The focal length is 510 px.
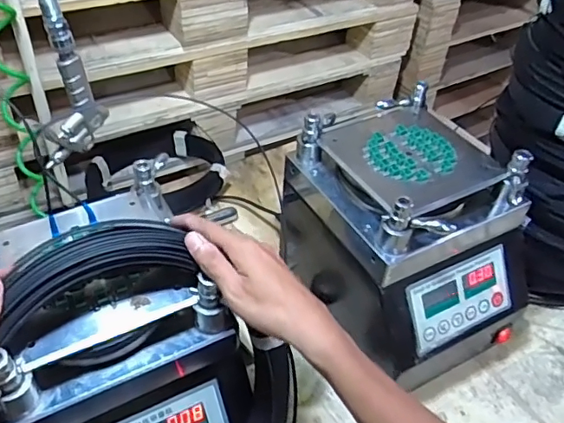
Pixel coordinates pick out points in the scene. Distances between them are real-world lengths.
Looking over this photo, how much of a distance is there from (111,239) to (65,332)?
0.09 m

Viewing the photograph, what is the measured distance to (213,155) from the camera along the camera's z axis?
3.273 feet

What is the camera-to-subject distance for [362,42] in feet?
4.00

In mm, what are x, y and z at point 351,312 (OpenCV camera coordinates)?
(103, 150, 767)

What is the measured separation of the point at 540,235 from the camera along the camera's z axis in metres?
0.78

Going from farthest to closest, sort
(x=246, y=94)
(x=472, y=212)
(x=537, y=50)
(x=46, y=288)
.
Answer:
(x=246, y=94) > (x=537, y=50) > (x=472, y=212) > (x=46, y=288)

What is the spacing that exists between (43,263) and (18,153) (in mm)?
500

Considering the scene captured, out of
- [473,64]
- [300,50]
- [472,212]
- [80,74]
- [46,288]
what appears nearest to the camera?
[46,288]

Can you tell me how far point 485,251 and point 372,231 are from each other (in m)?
0.17

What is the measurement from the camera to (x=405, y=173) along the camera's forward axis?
1.969 ft

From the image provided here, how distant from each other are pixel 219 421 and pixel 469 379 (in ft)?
1.26

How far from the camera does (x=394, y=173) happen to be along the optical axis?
0.60 meters

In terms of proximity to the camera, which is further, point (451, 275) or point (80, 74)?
point (451, 275)

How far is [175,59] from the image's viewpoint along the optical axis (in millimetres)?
958

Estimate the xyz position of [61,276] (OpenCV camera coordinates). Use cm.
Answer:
(-18.2, 5.4, 41.4)

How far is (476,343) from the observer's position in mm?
750

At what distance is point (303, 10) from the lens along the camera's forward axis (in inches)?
43.39

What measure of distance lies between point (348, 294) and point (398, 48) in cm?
74.0

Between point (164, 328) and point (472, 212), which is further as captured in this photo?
point (472, 212)

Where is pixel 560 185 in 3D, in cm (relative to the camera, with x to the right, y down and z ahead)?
(38.3, -3.5, 72.6)

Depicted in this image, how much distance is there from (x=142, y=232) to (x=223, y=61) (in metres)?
0.66

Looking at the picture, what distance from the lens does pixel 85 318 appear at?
0.44m
